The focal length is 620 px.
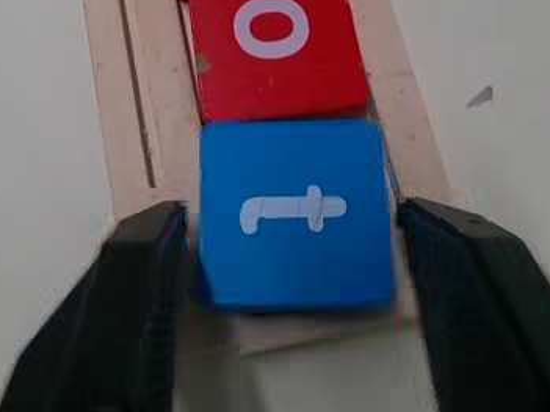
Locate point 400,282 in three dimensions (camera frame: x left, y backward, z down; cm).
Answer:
(-2.1, -10.5, 1.3)

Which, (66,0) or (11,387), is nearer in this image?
(11,387)

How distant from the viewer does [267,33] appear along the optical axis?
0.11 metres

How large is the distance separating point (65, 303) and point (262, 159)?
4.3cm

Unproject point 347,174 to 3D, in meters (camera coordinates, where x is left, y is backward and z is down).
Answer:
(-0.012, -0.103, -0.005)

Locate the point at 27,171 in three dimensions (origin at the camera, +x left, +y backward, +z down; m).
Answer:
(0.048, -0.118, -0.007)

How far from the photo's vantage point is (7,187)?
0.385 feet

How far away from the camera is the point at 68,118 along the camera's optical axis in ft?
0.40

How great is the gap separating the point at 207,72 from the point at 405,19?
0.05 meters

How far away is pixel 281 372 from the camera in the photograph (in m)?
0.11

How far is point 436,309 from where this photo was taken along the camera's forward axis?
9.4cm

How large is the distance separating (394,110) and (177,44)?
1.67 inches

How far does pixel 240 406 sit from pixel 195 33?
0.07 m

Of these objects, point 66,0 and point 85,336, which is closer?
point 85,336

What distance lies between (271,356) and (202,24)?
2.34 inches

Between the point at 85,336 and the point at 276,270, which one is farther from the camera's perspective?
the point at 276,270

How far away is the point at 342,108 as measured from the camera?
0.11 metres

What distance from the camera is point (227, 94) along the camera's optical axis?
106mm

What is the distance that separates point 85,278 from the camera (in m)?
0.08

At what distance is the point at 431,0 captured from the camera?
0.13 meters
